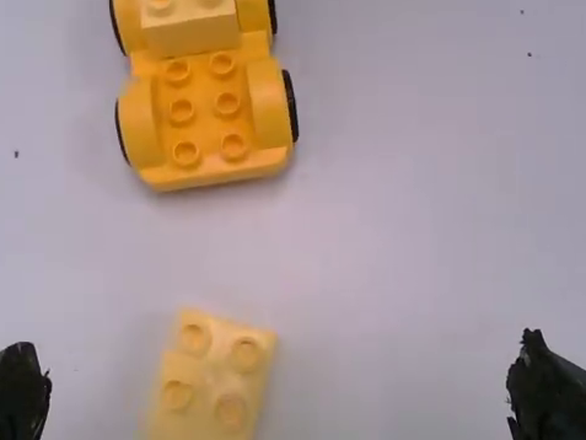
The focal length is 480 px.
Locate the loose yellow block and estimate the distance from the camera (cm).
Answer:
(205, 402), 14.0 cm

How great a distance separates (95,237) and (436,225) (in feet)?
0.41

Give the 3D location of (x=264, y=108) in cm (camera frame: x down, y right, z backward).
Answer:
(-3.6, -0.9, -15.3)

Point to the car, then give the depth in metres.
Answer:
(268,100), 0.153 metres

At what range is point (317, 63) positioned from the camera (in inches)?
7.54

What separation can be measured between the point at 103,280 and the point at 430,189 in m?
0.12

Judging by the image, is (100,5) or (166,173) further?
(100,5)

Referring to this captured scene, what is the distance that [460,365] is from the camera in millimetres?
161

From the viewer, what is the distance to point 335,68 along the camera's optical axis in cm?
19.1

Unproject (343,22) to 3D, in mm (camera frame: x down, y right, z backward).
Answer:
(-82, 21, -197)

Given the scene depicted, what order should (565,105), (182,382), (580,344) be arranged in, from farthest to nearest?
(565,105), (580,344), (182,382)

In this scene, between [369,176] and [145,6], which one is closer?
[145,6]

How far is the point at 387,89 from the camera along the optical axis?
0.19 meters

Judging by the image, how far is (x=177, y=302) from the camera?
0.17 meters

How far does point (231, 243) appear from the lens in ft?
0.56

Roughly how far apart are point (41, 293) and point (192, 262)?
0.06 m

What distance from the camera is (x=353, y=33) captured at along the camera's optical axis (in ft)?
0.64

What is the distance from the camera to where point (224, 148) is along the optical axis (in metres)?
0.15
